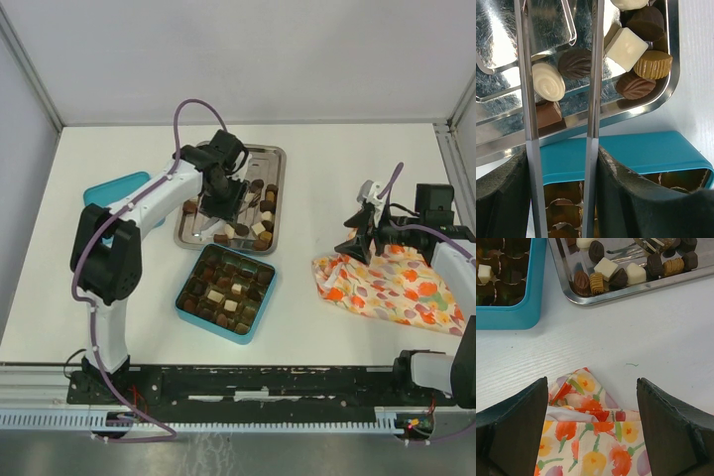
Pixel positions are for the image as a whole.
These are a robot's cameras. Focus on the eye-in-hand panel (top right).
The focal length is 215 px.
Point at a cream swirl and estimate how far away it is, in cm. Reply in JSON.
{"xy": [548, 81], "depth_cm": 18.9}
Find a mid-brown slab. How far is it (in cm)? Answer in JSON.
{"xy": [548, 112], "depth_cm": 20.0}
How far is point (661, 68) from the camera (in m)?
0.179
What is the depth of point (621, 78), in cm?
20.5
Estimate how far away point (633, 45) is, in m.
0.176
